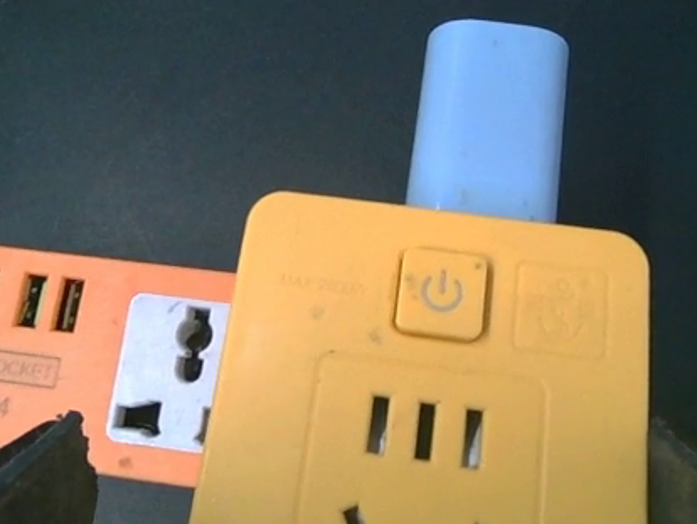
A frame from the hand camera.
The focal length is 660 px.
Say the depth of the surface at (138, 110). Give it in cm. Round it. about 20 centimetres
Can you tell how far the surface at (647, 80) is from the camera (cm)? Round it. about 19 centimetres
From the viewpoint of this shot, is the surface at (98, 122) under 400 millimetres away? yes
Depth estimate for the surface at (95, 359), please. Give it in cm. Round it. about 15 centimetres
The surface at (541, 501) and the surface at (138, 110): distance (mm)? about 164 millimetres
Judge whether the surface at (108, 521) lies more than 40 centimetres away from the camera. no
